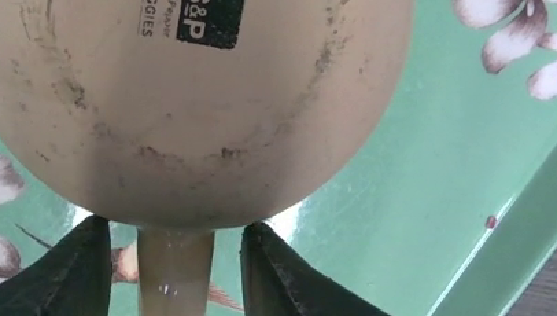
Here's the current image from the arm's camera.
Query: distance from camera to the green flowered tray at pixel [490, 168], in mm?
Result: Estimated at 219 mm.
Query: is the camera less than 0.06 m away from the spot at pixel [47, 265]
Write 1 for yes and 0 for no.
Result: 0
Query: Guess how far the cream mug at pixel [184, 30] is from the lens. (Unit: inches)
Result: Around 3 in.
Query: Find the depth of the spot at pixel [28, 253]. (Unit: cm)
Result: Depth: 19 cm.
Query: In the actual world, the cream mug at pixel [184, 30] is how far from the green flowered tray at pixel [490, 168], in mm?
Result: Just about 160 mm.
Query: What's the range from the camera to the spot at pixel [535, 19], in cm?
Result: Approximately 21 cm.
